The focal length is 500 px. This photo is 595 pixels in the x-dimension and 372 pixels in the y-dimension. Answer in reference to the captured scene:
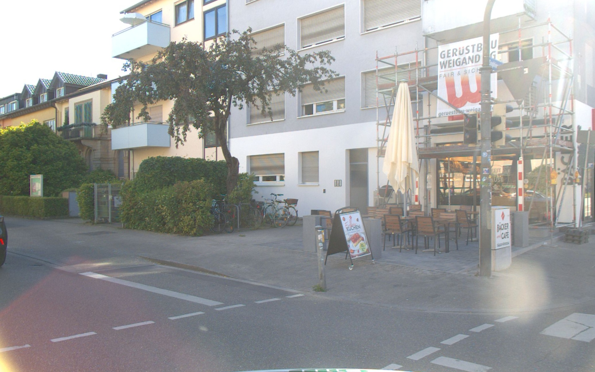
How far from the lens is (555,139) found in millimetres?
14624

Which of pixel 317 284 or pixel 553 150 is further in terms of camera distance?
pixel 553 150

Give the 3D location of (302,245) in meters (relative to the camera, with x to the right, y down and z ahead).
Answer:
(0.01, 1.56, 13.02)

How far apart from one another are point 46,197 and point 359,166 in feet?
60.7

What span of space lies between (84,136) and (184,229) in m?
23.6

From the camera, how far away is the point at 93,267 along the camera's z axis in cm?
1068

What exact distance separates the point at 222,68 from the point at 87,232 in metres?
7.35

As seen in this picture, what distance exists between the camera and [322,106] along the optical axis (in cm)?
2366

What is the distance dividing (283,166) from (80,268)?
527 inches

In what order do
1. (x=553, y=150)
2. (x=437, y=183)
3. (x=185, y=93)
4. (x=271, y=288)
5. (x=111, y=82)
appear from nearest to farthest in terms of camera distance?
(x=271, y=288)
(x=553, y=150)
(x=185, y=93)
(x=437, y=183)
(x=111, y=82)

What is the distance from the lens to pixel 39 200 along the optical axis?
77.7ft

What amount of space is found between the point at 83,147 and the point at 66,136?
3073 mm

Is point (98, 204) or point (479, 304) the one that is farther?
point (98, 204)

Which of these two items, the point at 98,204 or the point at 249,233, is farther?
the point at 98,204

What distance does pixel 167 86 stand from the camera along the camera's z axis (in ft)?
47.2

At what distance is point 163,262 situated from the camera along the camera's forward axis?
11.2 metres

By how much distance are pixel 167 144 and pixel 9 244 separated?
19.8 m

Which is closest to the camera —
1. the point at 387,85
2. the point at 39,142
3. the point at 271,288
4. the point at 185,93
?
the point at 271,288

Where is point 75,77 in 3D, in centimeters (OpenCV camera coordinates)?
(-1917, -846, 4232)

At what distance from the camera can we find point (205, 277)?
9.57m

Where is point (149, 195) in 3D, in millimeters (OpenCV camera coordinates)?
(-5182, 395, 17007)

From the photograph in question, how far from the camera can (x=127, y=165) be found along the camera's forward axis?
32610 millimetres

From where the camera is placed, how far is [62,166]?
28.8m
